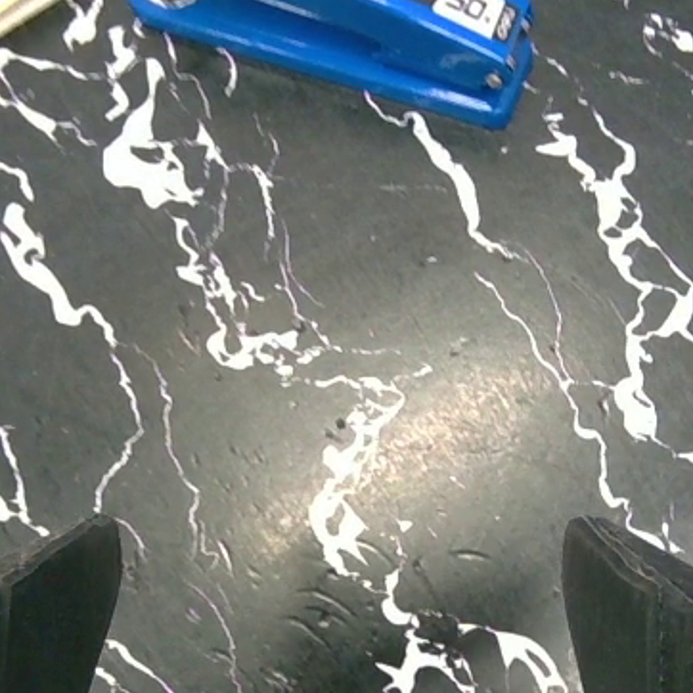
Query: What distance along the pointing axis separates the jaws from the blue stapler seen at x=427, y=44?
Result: Approx. 167mm
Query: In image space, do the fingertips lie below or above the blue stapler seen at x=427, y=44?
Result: Below
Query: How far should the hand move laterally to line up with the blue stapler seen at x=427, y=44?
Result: Right by 26mm
